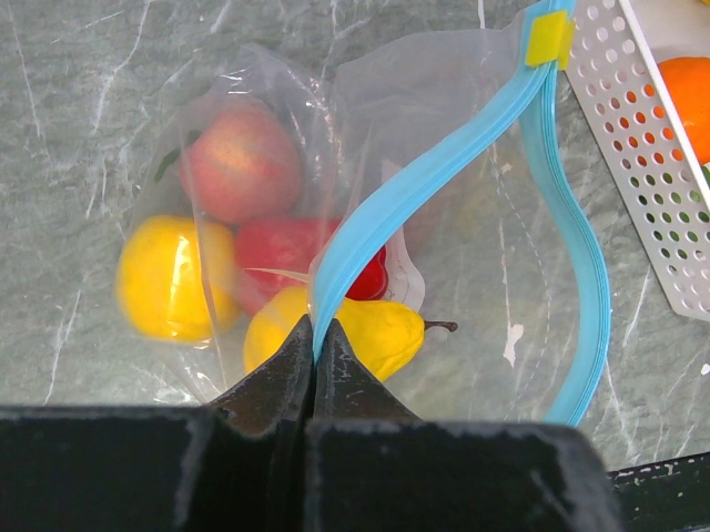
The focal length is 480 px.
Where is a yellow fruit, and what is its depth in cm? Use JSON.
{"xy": [159, 282], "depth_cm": 25.8}
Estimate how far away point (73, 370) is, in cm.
32.3
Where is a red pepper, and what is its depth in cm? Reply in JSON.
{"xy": [280, 243], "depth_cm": 27.3}
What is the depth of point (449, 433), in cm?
3.3
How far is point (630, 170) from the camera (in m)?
0.345
